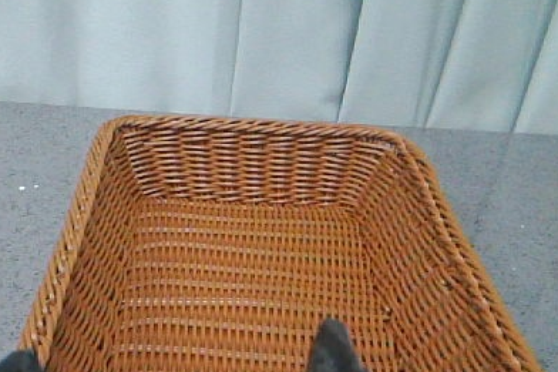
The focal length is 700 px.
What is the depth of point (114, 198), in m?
0.492
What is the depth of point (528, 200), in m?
0.614
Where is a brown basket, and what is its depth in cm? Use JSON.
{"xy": [219, 234], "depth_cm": 51.5}
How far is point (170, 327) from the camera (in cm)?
42.2
